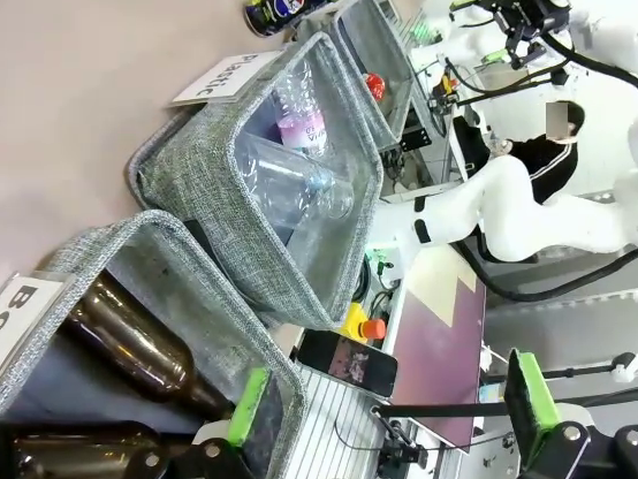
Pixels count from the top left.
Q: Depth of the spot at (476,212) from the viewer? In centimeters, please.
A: 83.5
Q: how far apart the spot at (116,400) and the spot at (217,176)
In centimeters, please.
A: 18.2
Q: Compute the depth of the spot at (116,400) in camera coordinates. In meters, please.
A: 0.270
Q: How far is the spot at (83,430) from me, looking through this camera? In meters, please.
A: 0.215
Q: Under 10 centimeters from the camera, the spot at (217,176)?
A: no
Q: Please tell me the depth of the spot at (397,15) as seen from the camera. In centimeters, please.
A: 151.7
